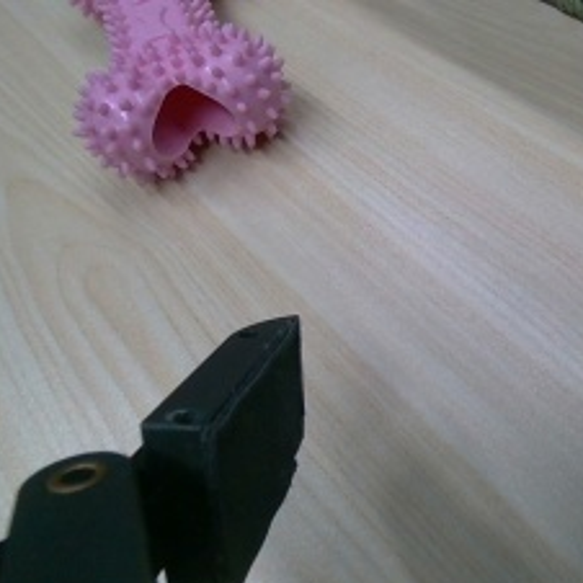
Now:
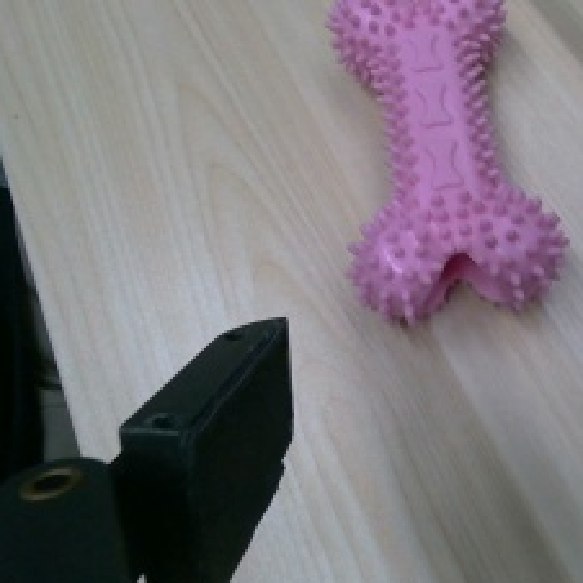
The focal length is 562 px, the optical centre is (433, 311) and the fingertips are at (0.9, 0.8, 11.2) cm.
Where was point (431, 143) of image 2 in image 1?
[141, 13]
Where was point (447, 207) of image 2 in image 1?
[158, 50]
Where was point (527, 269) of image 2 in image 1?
[252, 93]
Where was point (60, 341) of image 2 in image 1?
out of view
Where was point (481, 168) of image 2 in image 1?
[190, 20]
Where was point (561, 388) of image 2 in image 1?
[316, 198]
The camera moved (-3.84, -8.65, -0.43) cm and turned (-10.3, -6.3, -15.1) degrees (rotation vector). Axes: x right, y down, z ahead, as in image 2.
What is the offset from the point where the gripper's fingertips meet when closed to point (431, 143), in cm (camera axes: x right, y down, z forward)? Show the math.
Match in image 1: (141, 13)
Lens distortion: small
Corrected for the turn = (141, 13) rotated by (10.3, 6.3, 15.1) degrees = (289, -180)
Disparity in y = -180 - 143 = -323 px
Pixels from centre = -180 - 311 = -491 px
Depth = (focal length * move down - pixels from centre * move ahead) / disparity = (562 * (-8.65) - (-491) * (-0.43)) / (-323) = (-4861.3 - 211.13) / (-323) = -5072.43 / (-323) = 15.7 cm
Right of the camera = (x - centre x) * depth / focal length = (431 - 433) * 15.7 / 562 = -0.1 cm
Down from the camera = (y - centre y) * depth / focal length = (143 - 311) * 15.7 / 562 = -4.7 cm
From the fingertips = (right, down, depth) - fingertips = (-0.1, -4.7, 15.7) - (0.9, 0.8, 11.2) = (-1.0, -5.5, 4.5) cm
Would closing now pinch that exact spot? no
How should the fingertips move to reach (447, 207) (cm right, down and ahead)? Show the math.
Match in image 1: (158, 50)
Lens distortion: small
Corrected for the turn = (158, 50) rotated by (10.3, 6.3, 15.1) degrees = (299, -132)
Disparity in y = -132 - 207 = -339 px
Pixels from centre = -132 - 311 = -443 px
Depth = (focal length * move down - pixels from centre * move ahead) / disparity = (562 * (-8.65) - (-443) * (-0.43)) / (-339) = (-4861.3 - 190.49) / (-339) = -5051.79 / (-339) = 14.9 cm
Right of the camera = (x - centre x) * depth / focal length = (447 - 433) * 14.9 / 562 = 0.4 cm
Down from the camera = (y - centre y) * depth / focal length = (207 - 311) * 14.9 / 562 = -2.8 cm
From the fingertips = (right, down, depth) - fingertips = (0.4, -2.8, 14.9) - (0.9, 0.8, 11.2) = (-0.5, -3.6, 3.7) cm
Would closing now pinch that exact spot? no
